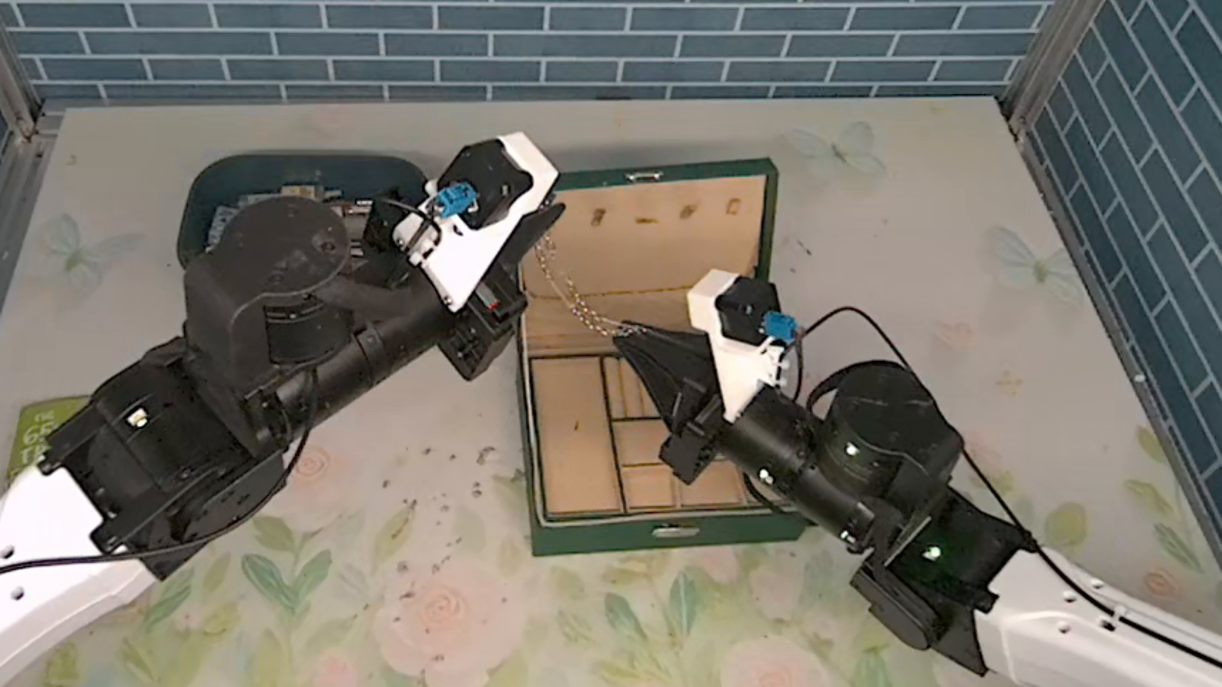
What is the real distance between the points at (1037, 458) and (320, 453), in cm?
65.5
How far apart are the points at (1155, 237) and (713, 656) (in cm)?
61.8
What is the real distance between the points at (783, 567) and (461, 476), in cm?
28.7
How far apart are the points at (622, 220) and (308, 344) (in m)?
0.500
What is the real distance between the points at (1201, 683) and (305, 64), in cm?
98.9
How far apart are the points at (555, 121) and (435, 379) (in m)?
0.376
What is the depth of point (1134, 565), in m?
0.895
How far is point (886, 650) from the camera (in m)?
0.849
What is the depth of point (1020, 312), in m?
1.069
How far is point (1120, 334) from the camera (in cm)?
109.5
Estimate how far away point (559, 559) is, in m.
0.886
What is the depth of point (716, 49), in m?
1.212
